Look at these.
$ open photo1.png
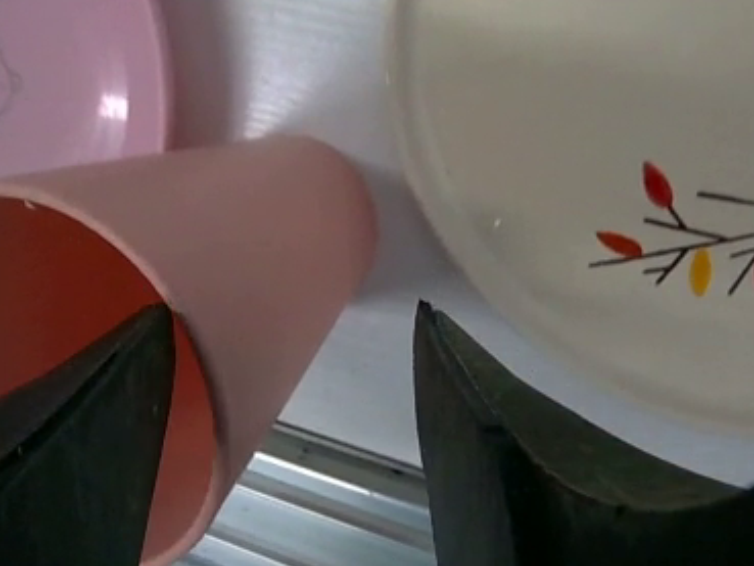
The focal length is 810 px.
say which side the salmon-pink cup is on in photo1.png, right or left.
left
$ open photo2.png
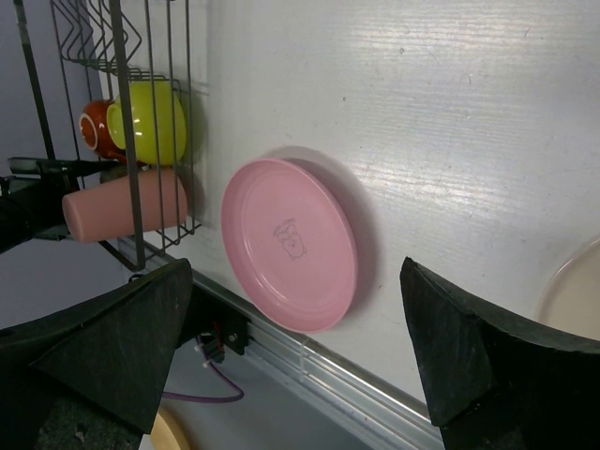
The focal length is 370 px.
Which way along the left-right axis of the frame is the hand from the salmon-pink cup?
right
